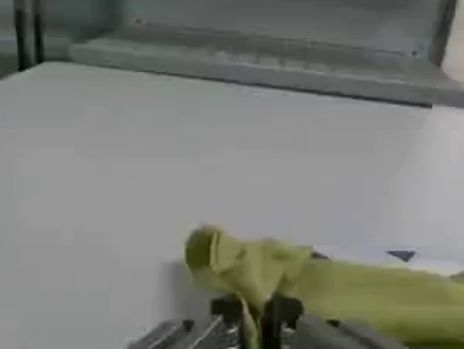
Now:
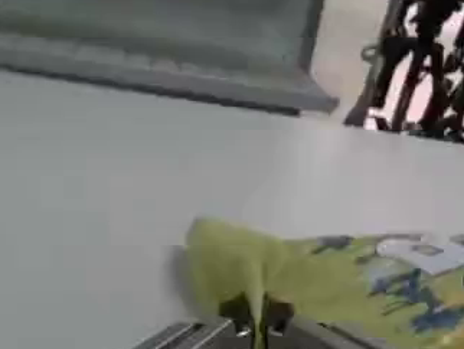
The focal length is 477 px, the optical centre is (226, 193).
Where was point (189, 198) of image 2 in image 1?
[342, 182]
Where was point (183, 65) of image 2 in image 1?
[312, 65]
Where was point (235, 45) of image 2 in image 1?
[362, 43]
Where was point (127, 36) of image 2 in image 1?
[256, 40]
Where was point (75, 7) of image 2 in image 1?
[208, 16]
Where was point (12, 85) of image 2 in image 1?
[170, 86]
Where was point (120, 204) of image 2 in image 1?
[281, 185]
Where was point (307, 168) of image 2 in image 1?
[455, 157]
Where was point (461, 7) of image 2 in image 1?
out of view
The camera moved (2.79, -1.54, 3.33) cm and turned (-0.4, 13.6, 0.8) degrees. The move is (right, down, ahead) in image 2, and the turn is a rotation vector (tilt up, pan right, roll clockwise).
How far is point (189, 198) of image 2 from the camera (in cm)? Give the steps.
Match in image 1: (342, 182)
Lens distortion: small
Corrected for the turn = (342, 182) rotated by (0.4, -13.6, -0.8) degrees = (226, 178)
Parallax in x = 226 - 189 = 37 px
Pixels from centre = 226 - 226 = 0 px
Depth = (focal length × move right - pixels from centre × move ahead) / parallax = (477 × 2.79 - 0 × 3.33) / 37 = (1330.83 - 0) / 37 = 1330.83 / 37 = 36.0 cm
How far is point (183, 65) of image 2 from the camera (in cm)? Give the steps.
Match in image 1: (312, 65)
Lens distortion: small
Corrected for the turn = (312, 65) rotated by (0.4, -13.6, -0.8) degrees = (196, 63)
Parallax in x = 196 - 183 = 13 px
Pixels from centre = 196 - 226 = -30 px
Depth = (focal length × move right - pixels from centre × move ahead) / parallax = (477 × 2.79 - (-30) × 3.33) / 13 = (1330.83 - (-99.9)) / 13 = 1430.73 / 13 = 110.1 cm
